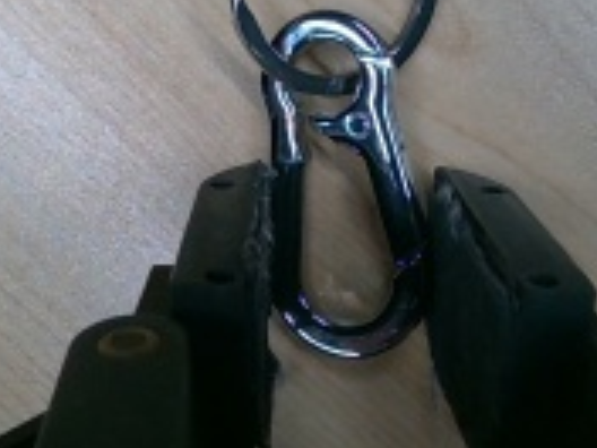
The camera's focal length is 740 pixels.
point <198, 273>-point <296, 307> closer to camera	Point <198, 273>.
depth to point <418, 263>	9.4 cm.
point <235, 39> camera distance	10.8 cm.
